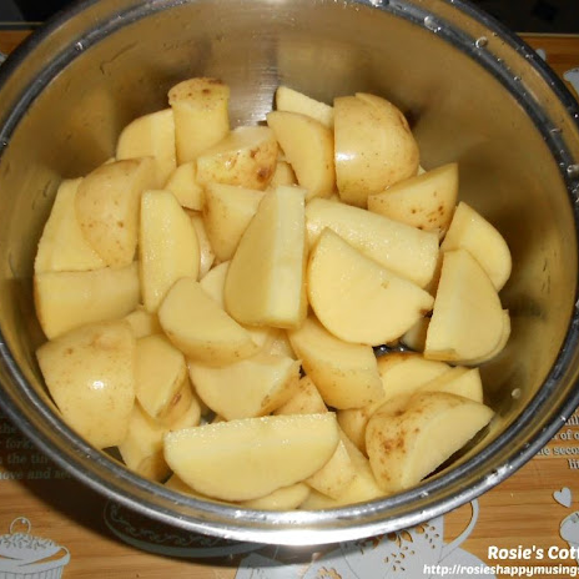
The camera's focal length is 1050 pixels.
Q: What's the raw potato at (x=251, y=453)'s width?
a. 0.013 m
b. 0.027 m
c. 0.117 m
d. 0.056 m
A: b. 0.027 m
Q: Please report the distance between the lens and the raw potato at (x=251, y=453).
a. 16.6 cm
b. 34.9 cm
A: b. 34.9 cm
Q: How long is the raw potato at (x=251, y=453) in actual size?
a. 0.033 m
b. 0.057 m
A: b. 0.057 m
